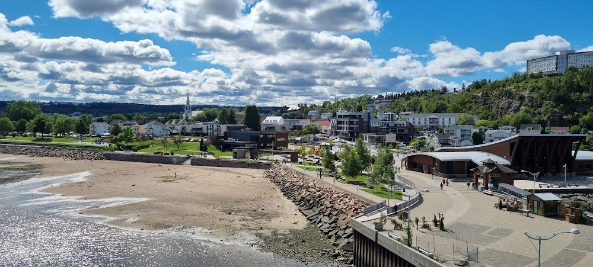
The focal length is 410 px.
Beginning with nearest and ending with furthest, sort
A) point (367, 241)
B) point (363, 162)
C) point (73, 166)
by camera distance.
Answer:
point (367, 241), point (363, 162), point (73, 166)

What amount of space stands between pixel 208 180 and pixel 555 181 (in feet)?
148

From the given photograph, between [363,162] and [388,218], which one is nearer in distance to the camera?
[388,218]

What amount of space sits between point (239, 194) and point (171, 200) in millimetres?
7734

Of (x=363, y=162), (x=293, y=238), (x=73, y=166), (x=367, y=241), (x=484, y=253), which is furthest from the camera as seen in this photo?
(x=73, y=166)

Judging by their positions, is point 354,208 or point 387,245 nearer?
point 387,245

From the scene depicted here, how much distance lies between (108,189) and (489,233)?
43152 mm

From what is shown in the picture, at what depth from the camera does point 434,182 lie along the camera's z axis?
46.8 m

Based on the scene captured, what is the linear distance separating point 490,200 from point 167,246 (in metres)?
26.5

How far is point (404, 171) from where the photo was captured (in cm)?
5716

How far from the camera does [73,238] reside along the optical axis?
98.6ft

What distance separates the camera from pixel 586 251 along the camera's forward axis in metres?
20.8

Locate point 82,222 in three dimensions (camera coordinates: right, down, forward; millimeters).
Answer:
(-18105, 7533, 34656)

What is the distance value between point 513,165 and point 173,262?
4688cm

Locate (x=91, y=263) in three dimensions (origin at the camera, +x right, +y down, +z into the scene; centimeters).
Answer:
(-1269, 808, 2534)

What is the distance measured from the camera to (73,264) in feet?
82.5

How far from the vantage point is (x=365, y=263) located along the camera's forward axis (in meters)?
25.0

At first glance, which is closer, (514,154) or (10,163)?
(514,154)

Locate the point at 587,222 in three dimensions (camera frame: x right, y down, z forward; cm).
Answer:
(1924, 587, 2702)

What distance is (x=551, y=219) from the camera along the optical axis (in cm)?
2788

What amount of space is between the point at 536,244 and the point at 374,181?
70.5 feet

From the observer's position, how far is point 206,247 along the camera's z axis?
28.6 metres

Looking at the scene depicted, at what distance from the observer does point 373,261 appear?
24141 mm
